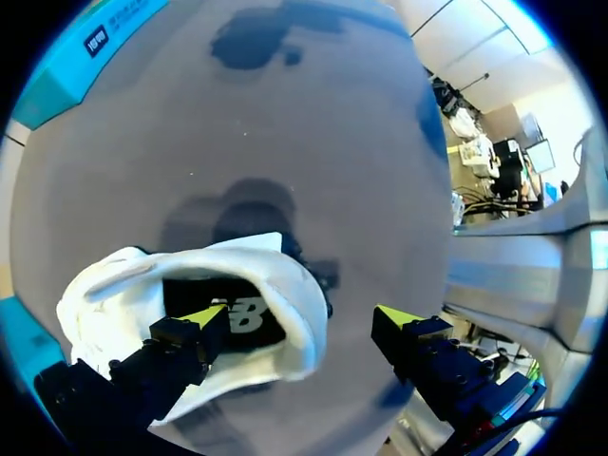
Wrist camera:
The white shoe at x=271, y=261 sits 104mm from the camera.
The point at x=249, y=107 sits 184mm from the camera.
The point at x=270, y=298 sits 82mm from the camera.
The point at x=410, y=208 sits 229mm from the camera.
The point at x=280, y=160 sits 191mm from the camera.
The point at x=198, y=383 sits 56mm from the camera.
